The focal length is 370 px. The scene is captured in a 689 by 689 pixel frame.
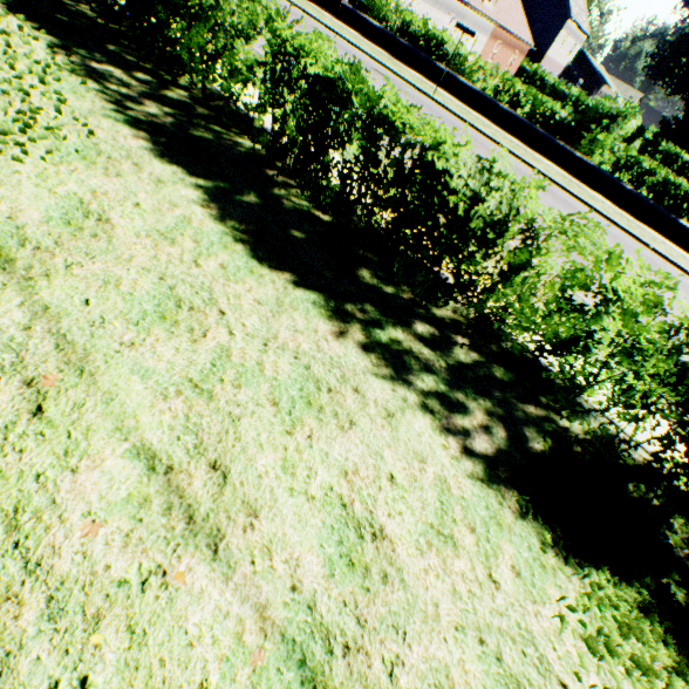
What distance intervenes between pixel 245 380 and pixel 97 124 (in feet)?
14.4

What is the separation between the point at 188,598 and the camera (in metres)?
2.12

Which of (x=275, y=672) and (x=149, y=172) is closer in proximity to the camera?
(x=275, y=672)

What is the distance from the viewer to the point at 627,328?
3.67m

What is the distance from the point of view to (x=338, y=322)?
14.0ft

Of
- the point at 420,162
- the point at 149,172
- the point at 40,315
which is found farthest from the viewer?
the point at 149,172

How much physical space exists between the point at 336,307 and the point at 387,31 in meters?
22.0

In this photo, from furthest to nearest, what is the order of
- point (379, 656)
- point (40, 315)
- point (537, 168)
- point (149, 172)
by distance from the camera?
point (537, 168) > point (149, 172) > point (40, 315) > point (379, 656)

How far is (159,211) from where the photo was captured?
4325mm

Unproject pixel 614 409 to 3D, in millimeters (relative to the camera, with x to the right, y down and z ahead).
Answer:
(3686, 899, 5156)

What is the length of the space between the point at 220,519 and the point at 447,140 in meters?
4.25

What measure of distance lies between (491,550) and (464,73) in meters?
22.3

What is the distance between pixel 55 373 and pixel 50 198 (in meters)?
2.21

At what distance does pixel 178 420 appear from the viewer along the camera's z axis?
9.16 ft

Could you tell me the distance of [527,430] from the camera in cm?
430

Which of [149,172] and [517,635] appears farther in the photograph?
[149,172]

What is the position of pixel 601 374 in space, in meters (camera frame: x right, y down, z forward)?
(3.32, 0.40, 4.89)

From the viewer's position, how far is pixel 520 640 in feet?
8.86

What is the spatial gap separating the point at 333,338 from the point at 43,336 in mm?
2488

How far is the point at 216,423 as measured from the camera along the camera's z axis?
2.89 m

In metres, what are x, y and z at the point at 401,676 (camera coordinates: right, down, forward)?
(0.35, 2.05, 2.27)

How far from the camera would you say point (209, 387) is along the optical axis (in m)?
3.08

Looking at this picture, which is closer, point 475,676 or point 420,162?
point 475,676
